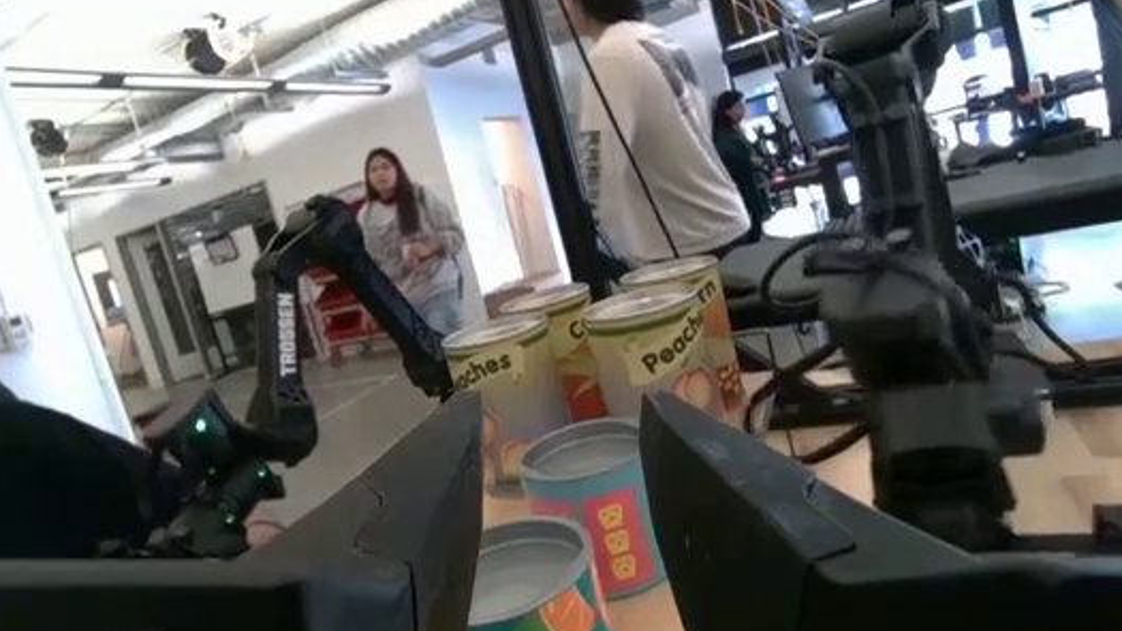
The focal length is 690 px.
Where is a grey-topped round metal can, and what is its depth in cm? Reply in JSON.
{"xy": [580, 467], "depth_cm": 30.1}
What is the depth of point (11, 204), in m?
2.64
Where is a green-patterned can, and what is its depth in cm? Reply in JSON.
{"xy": [537, 614], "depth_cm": 20.1}
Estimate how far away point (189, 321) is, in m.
5.11
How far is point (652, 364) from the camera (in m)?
0.37
